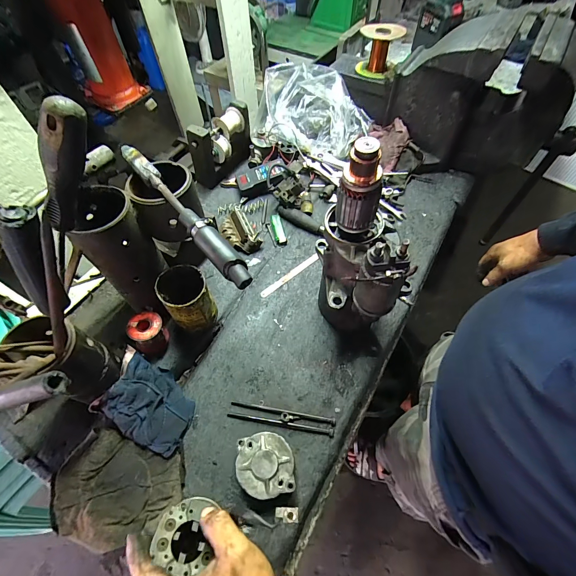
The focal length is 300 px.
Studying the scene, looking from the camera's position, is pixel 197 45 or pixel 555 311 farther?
pixel 197 45

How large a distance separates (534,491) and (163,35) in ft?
4.251

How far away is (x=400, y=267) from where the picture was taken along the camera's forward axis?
0.311m

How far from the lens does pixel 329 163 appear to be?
74.4 cm

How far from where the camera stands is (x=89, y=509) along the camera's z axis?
0.398 metres

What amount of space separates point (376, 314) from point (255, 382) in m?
0.247

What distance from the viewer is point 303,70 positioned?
0.758 m

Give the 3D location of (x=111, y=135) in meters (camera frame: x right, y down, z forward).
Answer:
(-1.322, -1.144, 2.273)

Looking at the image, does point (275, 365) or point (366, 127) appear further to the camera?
point (366, 127)

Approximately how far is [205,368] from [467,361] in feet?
1.285

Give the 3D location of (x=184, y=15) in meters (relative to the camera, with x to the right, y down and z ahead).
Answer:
(-0.501, -1.322, 1.472)

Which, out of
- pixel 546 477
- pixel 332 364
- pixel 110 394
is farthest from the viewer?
pixel 332 364

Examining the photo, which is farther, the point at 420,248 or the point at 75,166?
the point at 420,248

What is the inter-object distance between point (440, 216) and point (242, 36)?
0.727 m

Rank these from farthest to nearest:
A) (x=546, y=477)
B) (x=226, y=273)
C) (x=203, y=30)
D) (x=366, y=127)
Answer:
(x=203, y=30) → (x=366, y=127) → (x=226, y=273) → (x=546, y=477)

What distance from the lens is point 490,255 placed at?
2.008 feet

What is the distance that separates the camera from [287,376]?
51.6 centimetres

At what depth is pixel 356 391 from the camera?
0.498m

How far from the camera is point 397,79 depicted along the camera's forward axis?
66.3 cm

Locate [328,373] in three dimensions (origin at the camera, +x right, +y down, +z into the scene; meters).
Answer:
(0.070, 0.146, 0.517)

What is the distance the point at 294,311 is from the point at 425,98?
0.546 m

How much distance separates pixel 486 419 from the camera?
279 millimetres

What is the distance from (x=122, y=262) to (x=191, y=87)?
3.140 ft
